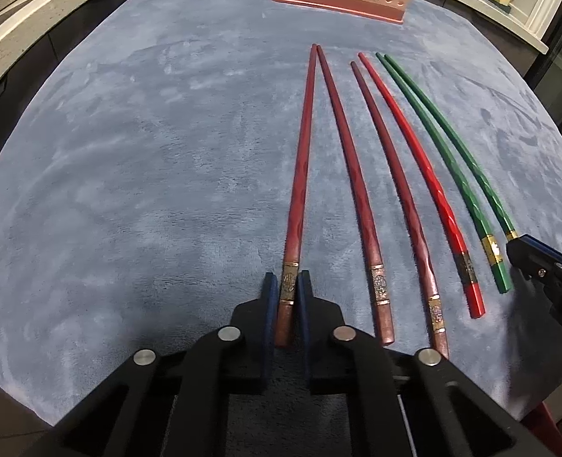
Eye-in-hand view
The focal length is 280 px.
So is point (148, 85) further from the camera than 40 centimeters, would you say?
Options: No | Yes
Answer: No
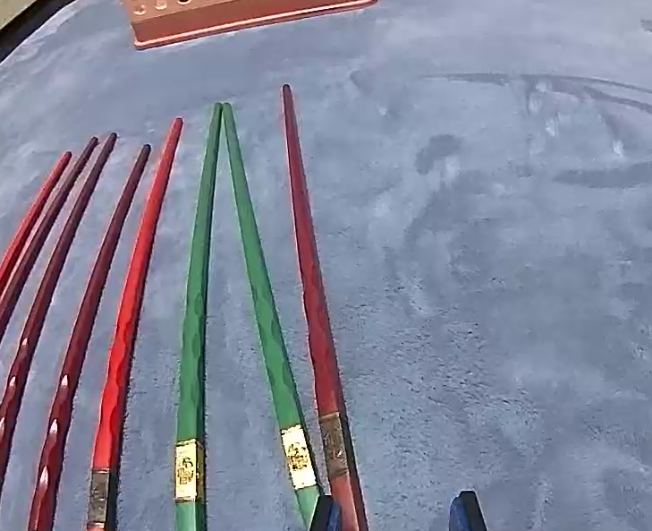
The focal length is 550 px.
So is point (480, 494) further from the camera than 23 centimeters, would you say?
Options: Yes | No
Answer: No
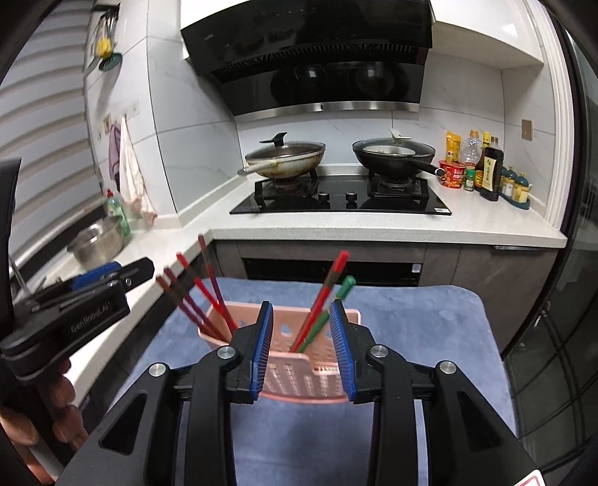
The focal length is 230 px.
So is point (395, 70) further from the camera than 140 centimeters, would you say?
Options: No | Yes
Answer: No
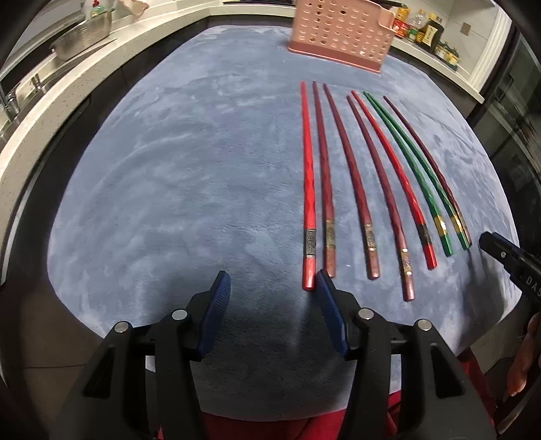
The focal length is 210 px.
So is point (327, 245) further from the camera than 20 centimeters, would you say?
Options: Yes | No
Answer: No
